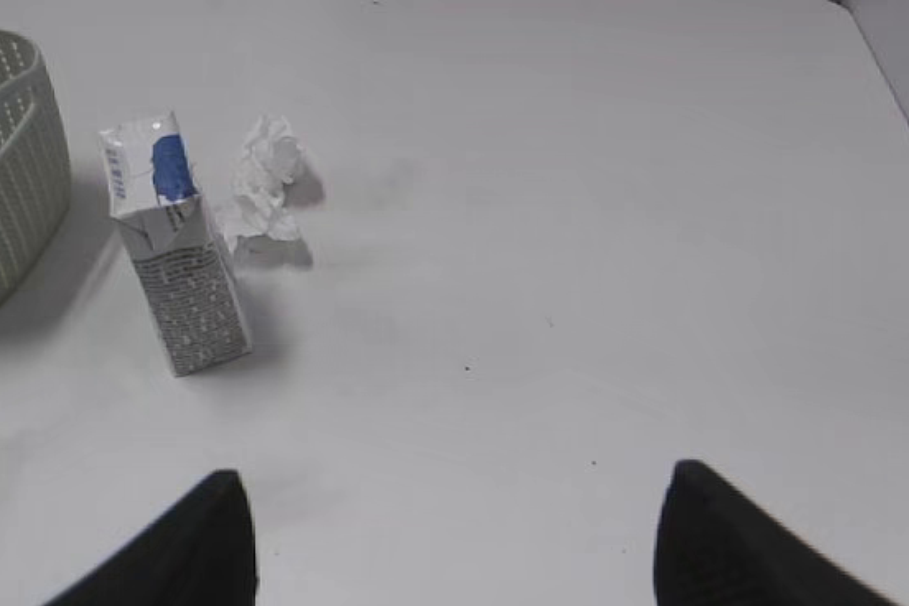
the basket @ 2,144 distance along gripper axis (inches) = 11.9
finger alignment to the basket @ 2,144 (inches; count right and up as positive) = [-8.4, 0.3]
